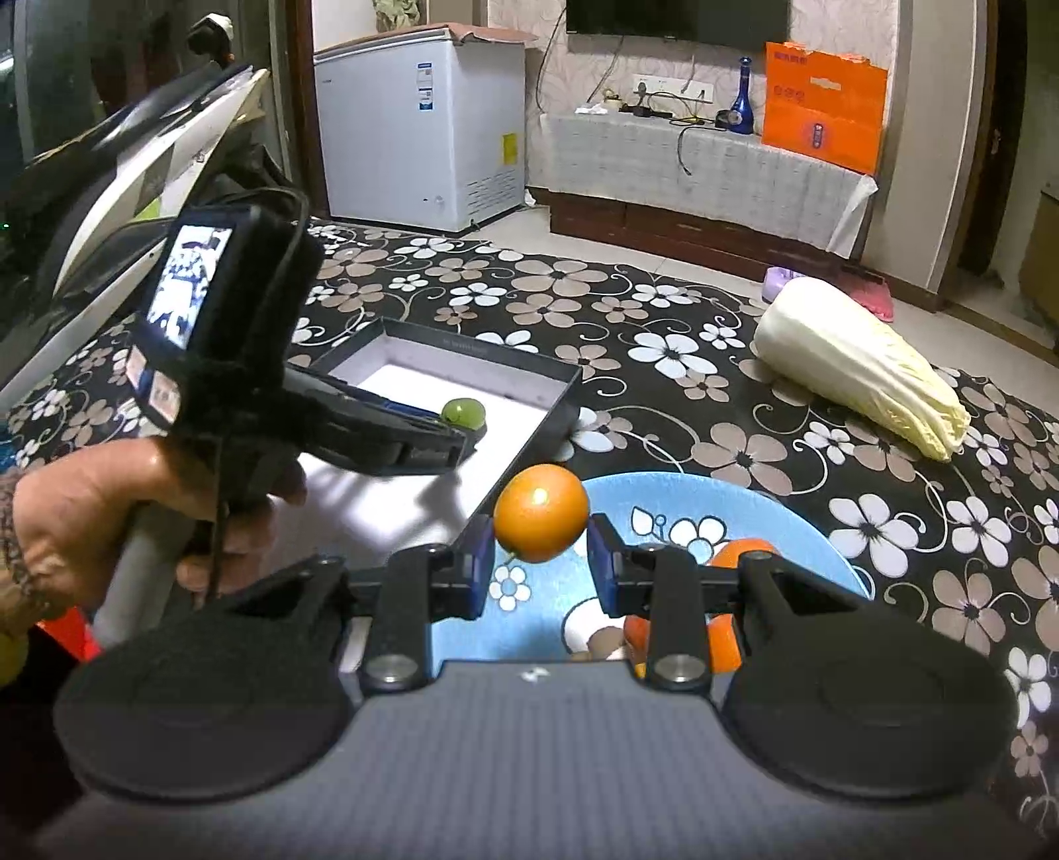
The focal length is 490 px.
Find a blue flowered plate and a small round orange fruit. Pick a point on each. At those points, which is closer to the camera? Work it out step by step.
Blue flowered plate: at (542, 610), depth ~ 22.3 cm
Small round orange fruit: at (542, 512), depth ~ 13.5 cm
Compare the depths: 13.5 < 22.3
Closer: small round orange fruit
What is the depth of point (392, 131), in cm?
174.0
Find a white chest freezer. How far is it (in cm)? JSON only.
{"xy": [424, 108], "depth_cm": 161.3}
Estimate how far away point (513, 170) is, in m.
2.089
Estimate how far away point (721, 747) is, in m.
0.041
